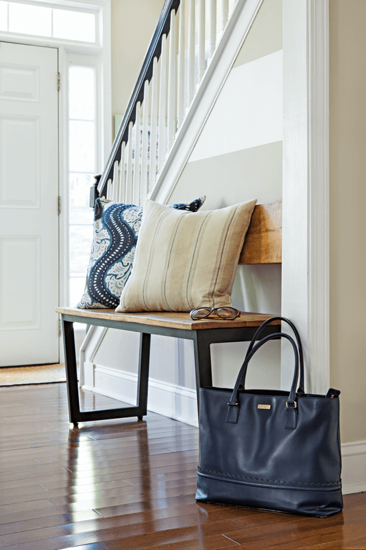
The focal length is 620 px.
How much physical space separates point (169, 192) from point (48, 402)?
1217 millimetres

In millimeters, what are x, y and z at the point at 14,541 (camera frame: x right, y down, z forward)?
(-373, 587, 1359)

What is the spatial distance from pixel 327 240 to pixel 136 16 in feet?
12.0

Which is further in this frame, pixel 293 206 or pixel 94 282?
pixel 94 282

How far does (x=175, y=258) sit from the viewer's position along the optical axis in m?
2.14

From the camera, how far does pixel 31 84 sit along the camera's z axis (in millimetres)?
4480

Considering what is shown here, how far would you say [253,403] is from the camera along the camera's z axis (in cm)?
152

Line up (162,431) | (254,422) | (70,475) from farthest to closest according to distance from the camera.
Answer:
(162,431), (70,475), (254,422)

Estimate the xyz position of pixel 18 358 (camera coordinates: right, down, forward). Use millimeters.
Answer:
(-1168, 592, 4379)

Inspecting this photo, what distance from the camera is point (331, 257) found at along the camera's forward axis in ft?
5.72

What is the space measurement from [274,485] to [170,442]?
32.9 inches

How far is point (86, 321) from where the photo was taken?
2.44m

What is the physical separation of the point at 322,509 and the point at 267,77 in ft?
4.86

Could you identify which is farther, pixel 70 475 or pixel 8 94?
pixel 8 94

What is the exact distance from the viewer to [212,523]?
1452 mm

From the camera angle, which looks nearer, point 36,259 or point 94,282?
point 94,282

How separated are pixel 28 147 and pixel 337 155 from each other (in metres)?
3.19

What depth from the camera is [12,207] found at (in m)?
4.40

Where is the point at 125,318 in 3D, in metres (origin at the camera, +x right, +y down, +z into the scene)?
(-0.20, 0.15, 2.10)

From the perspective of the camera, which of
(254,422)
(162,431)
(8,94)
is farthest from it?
(8,94)

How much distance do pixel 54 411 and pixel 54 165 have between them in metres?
2.22

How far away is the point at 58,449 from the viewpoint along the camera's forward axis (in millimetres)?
2182

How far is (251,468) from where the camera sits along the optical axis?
1.51 meters
